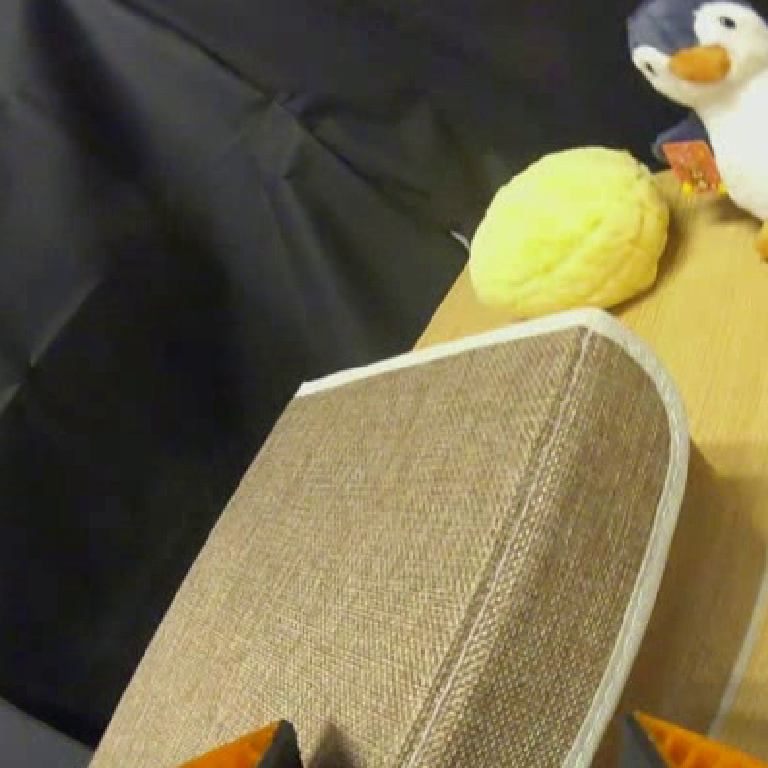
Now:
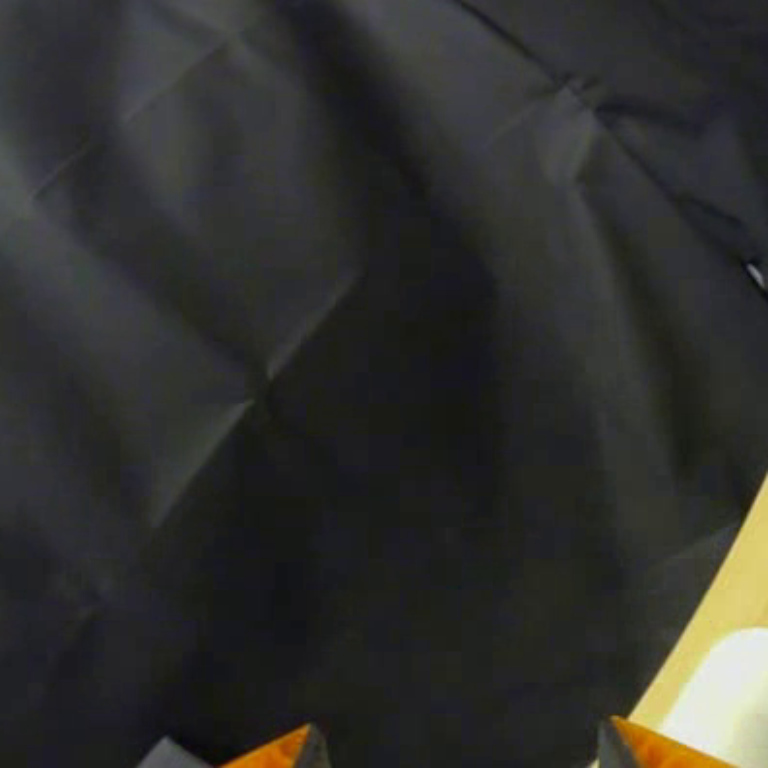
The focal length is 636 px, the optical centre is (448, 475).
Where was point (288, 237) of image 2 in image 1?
[46, 251]
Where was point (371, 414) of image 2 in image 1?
[117, 390]
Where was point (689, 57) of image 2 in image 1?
[372, 58]
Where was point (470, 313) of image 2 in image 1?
[197, 299]
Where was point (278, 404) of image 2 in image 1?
[42, 386]
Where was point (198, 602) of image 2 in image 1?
out of view
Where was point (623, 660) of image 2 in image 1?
hidden
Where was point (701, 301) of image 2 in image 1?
[407, 270]
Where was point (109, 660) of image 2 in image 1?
out of view
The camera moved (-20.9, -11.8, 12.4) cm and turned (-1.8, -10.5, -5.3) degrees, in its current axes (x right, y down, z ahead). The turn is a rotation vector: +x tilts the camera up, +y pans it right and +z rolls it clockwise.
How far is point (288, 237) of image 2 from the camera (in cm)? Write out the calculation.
In image 1: (46, 251)
Lens distortion: too large to triangulate
Depth by eye ≈ 67.5 cm
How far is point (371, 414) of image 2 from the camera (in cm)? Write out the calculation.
In image 1: (117, 390)
Lens distortion: too large to triangulate
Depth by eye ≈ 76.4 cm
